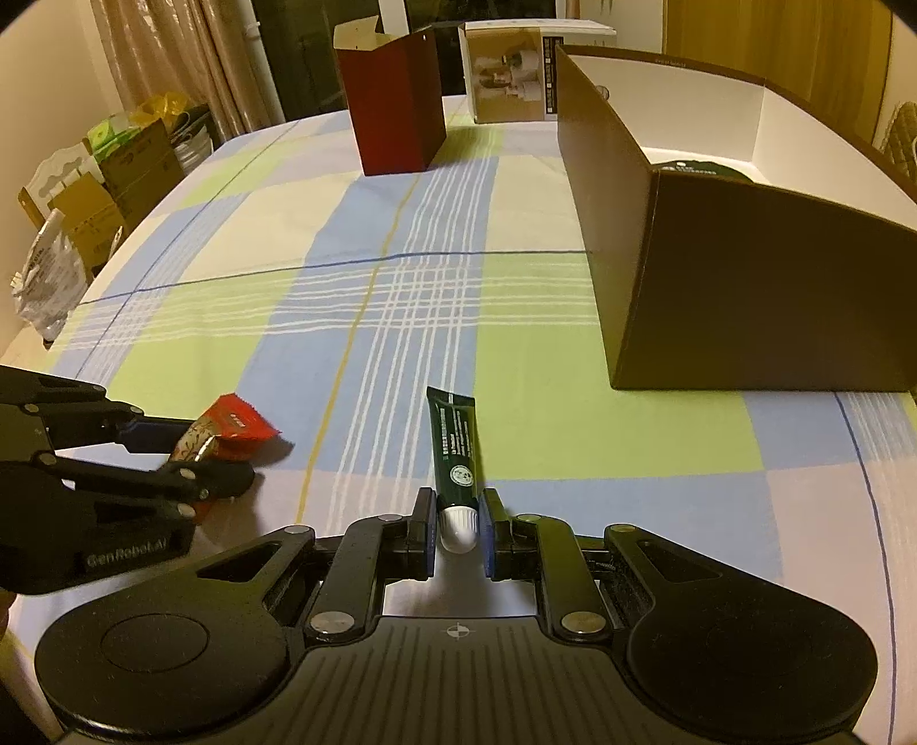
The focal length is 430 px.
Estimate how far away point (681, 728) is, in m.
0.033
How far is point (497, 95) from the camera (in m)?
0.426
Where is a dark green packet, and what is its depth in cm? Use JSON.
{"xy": [453, 430], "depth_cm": 18.3}
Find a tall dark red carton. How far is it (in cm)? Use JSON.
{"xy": [390, 76], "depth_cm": 30.2}
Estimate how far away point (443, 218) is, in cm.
32.4
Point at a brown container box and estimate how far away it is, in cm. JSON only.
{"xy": [781, 280], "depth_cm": 13.5}
